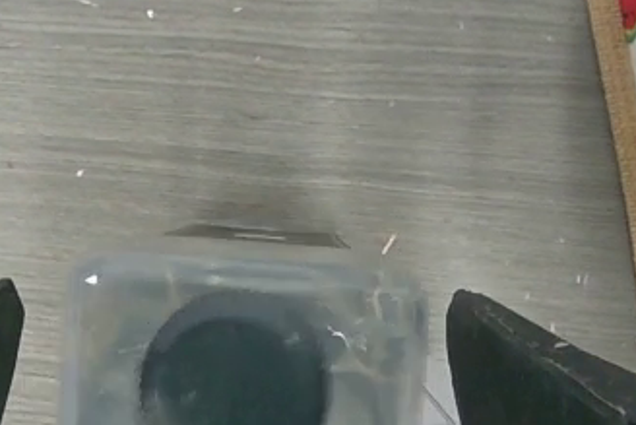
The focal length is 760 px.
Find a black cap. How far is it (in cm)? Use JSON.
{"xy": [235, 369], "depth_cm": 13.3}
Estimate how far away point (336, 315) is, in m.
0.150
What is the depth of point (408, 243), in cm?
31.0
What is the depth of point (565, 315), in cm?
30.5
